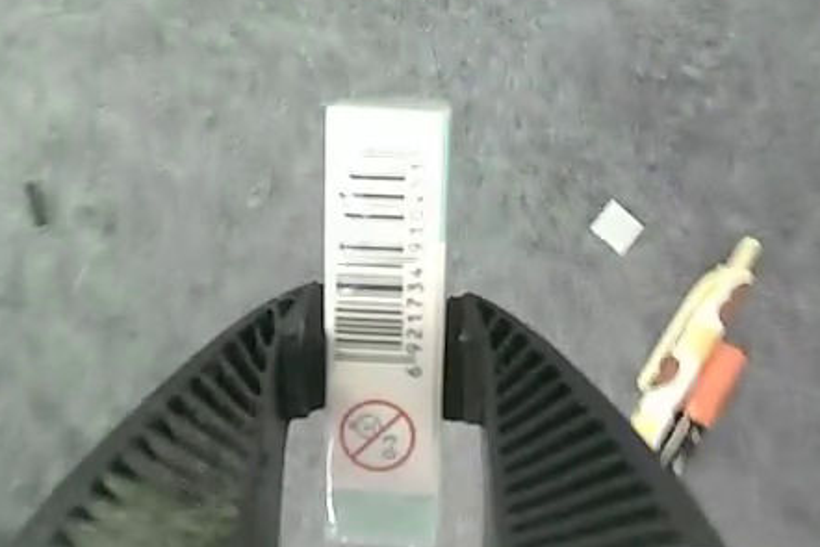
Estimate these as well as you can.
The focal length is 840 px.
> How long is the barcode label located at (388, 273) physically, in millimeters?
Roughly 32 millimeters.
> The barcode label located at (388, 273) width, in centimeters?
Somewhere near 1.2 centimeters.
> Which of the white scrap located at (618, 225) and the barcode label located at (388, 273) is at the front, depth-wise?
Should be the barcode label.
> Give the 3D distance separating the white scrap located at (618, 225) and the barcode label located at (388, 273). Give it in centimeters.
That's roughly 15.8 centimeters.
